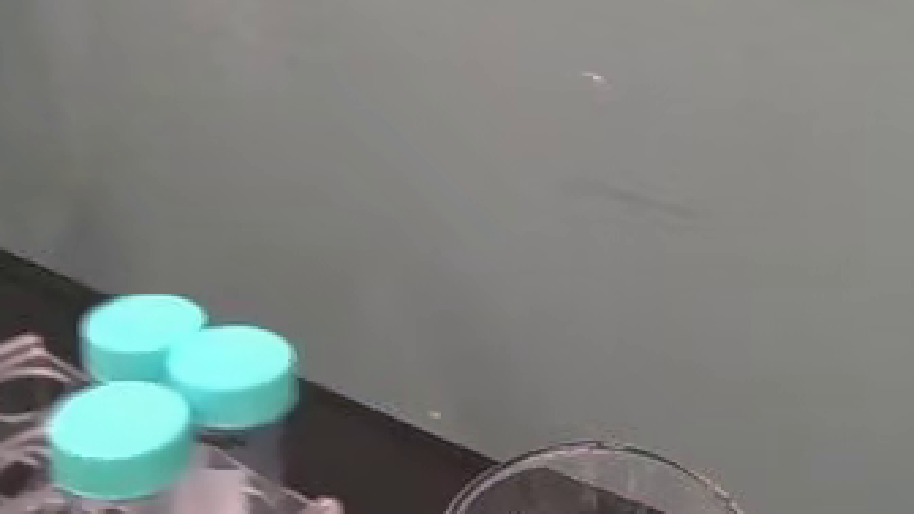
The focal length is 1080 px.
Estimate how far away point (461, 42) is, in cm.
84.3
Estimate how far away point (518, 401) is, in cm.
94.7
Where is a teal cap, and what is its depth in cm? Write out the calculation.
Location: (118, 436)
Edge pixels: (51, 448), (192, 435)
Size in pixels = √((192 − 51)² + (448 − 435)²) = 142 px
True size ≈ 3.3 cm
Depth = focal length × true size / size in pixels = 1080 × 3.3 / 142 = 25.1 cm
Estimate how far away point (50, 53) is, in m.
1.11
